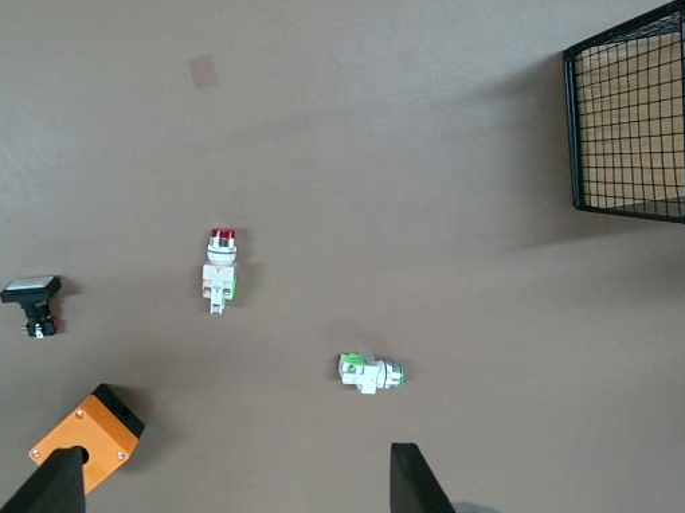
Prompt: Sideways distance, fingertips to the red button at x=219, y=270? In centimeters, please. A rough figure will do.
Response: Left by 4 cm.

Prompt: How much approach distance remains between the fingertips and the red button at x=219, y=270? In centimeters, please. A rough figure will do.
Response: Approx. 35 cm.

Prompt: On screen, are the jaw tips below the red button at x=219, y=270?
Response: Yes.

